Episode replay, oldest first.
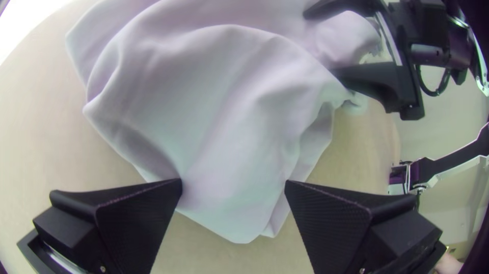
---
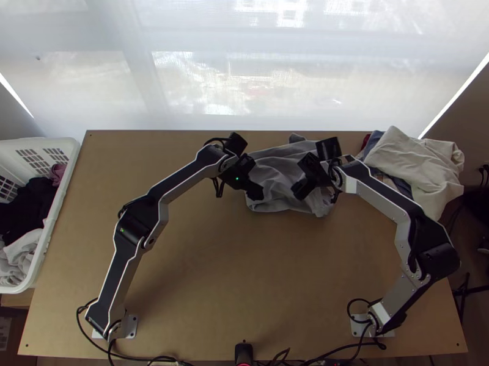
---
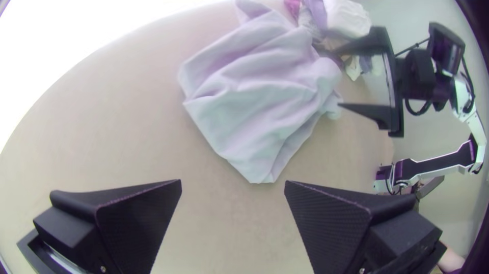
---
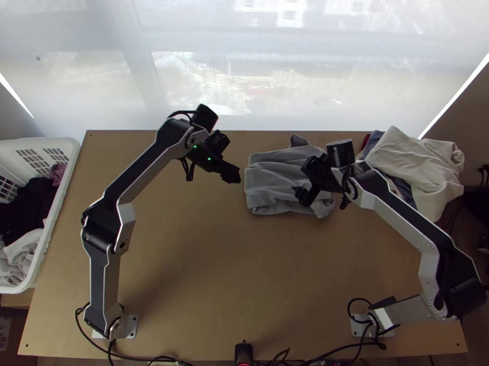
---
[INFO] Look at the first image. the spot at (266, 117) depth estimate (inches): 3.8
